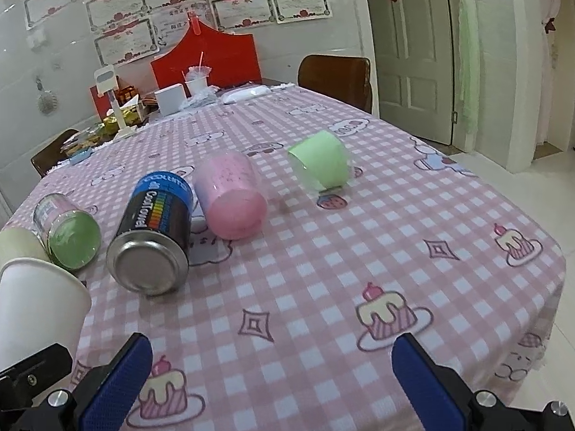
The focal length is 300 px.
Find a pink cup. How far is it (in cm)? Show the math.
Location: (232, 201)
Edge pixels: (201, 205), (259, 186)
Span in pixels = sqrt((259 - 201)^2 + (205 - 186)^2) = 61 px
Actual span: about 5.1 cm
Depth = focal length * actual span / span in pixels = 300 * 5.1 / 61 = 25.1 cm
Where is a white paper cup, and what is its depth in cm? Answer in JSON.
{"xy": [43, 304], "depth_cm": 13.5}
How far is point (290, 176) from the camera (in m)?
0.352
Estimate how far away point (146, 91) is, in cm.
113.9
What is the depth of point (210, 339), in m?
0.195
